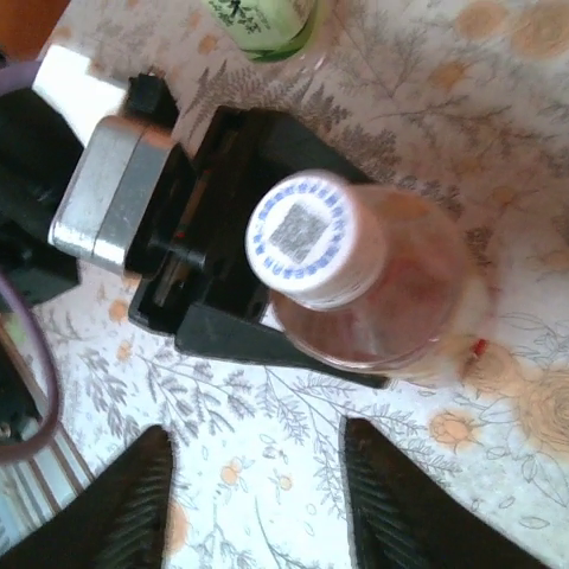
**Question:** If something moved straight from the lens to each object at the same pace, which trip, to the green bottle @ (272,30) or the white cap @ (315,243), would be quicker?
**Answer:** the white cap

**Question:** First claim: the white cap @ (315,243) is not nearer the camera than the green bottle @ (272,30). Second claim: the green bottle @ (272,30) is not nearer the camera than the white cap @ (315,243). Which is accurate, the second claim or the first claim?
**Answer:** the second claim

